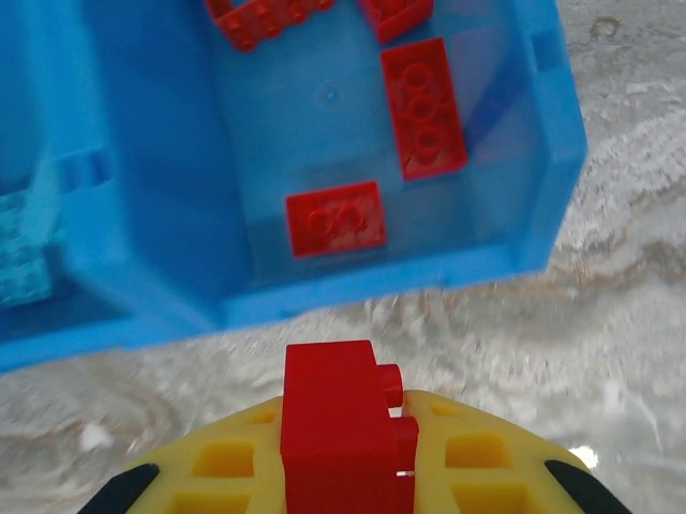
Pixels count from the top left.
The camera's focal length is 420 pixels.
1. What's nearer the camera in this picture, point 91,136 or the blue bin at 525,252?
point 91,136
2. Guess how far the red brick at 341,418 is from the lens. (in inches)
3in
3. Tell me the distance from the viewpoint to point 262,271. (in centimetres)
24cm
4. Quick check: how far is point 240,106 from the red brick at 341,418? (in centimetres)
21cm
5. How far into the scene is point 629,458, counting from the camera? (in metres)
0.22m
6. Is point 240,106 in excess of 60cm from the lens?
nope
